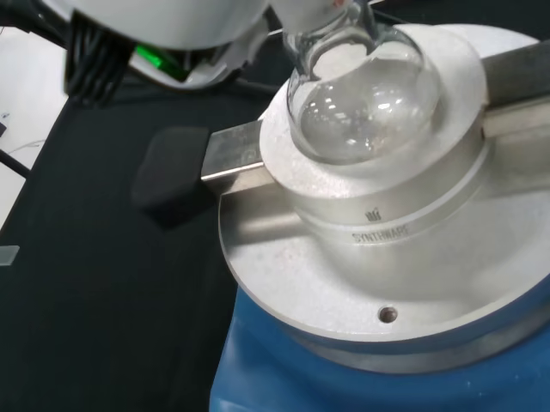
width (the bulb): 1.8 inches
